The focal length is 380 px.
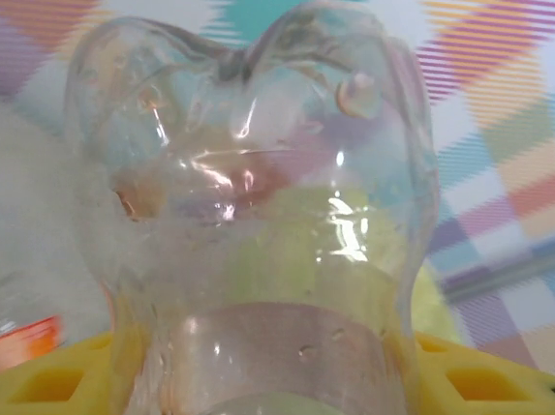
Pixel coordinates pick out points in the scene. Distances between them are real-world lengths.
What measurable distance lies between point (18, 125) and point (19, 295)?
0.205 meters

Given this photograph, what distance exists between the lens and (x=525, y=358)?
0.757 m

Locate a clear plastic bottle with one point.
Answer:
[250,214]

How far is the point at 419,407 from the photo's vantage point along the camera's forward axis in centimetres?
6.2

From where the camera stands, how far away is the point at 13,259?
354mm

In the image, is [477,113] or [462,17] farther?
[477,113]

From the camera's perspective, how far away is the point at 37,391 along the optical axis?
0.062m

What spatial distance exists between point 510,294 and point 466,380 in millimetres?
901

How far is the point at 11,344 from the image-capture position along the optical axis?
0.918 ft

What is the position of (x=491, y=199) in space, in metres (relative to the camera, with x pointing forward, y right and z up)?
(0.669, 0.371, 0.014)

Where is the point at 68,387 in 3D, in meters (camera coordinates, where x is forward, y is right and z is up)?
(0.067, -0.038, -0.033)

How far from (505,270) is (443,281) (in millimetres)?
126

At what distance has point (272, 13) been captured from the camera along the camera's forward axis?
1.318ft

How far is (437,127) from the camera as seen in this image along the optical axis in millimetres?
537

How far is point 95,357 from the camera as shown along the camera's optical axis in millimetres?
72

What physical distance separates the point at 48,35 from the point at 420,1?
0.399 meters

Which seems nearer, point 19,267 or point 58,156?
point 19,267

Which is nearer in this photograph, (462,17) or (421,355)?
(421,355)
